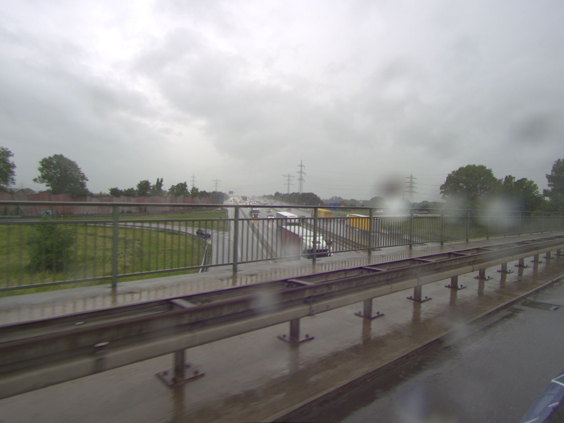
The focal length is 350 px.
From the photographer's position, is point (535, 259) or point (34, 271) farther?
point (34, 271)

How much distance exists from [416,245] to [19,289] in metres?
25.5

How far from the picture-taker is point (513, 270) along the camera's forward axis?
792cm

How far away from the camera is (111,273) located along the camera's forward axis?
112 feet

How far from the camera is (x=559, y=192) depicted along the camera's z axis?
5375 centimetres

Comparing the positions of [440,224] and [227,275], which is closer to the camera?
[440,224]

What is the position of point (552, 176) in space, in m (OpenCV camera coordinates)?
(44.96, -5.66, 58.06)

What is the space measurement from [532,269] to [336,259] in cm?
456

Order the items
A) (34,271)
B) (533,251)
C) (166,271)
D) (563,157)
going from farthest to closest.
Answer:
(563,157) > (166,271) > (34,271) > (533,251)

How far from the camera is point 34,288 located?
25616mm

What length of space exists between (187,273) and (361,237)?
29.6m

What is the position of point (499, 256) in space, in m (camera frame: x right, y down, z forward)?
(4.25, 0.85, 6.85)

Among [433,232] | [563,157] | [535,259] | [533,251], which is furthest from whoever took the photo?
[563,157]

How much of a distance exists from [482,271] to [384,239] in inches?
134

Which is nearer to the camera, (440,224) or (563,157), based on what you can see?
(440,224)

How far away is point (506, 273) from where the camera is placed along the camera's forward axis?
7.71 m

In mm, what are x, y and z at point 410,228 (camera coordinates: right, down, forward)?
(4238, 556, 11545)

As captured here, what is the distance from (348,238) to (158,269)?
3310 cm

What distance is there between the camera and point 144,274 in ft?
117

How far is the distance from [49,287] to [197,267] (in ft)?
50.3

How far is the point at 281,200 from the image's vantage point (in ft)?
26.9

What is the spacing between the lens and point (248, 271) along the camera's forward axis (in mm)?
37098

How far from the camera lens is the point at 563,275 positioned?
7.83 meters
